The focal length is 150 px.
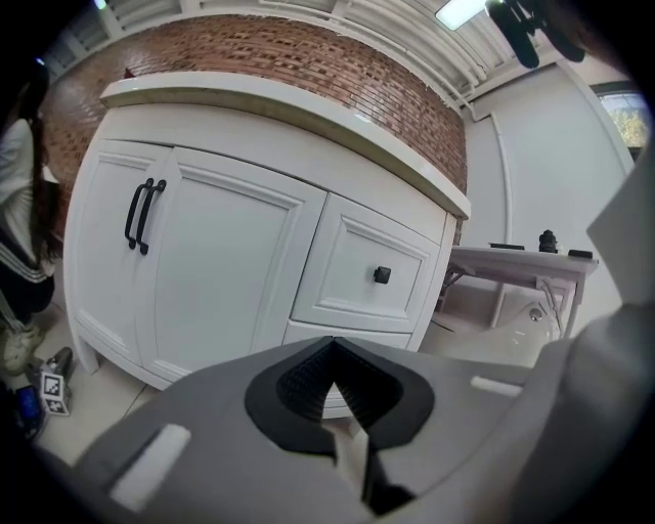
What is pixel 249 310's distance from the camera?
23.1 cm

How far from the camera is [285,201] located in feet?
0.750

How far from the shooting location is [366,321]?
291 millimetres

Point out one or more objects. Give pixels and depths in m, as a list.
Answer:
- cabinet [256, 267]: 0.228 m

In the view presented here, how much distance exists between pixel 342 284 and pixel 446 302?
1.101 m

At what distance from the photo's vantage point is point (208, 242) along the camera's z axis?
0.203 metres

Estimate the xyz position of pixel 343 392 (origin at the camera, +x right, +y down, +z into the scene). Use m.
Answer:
(0.010, 0.093, 0.090)

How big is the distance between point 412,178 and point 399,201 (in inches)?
2.20

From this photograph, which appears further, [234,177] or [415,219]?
[415,219]

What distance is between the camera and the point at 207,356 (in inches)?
8.45

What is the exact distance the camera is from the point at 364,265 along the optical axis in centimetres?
28.0

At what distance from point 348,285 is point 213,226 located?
245 mm

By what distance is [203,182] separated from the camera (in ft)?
0.623

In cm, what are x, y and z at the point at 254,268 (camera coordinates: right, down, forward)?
(-11.6, 1.2, 22.8)

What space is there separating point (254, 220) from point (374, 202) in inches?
8.25

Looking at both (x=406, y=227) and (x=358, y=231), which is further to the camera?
(x=406, y=227)

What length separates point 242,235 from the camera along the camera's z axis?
0.218 meters
